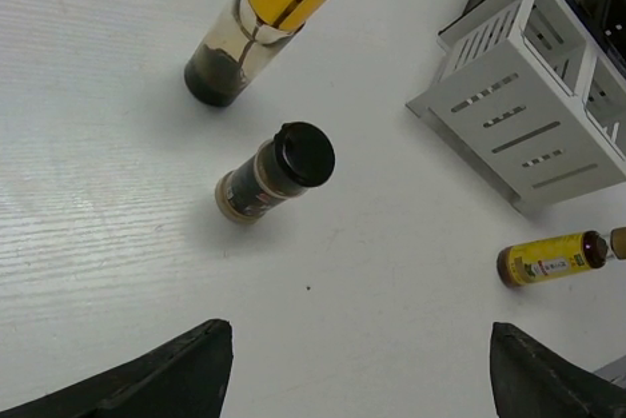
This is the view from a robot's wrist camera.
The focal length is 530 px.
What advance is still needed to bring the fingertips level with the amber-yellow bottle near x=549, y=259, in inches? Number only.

9.9

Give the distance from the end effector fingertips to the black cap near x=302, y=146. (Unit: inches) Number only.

7.6

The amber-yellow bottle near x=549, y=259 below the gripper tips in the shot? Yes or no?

no

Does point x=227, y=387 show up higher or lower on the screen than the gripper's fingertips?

lower

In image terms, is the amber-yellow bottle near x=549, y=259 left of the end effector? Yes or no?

no

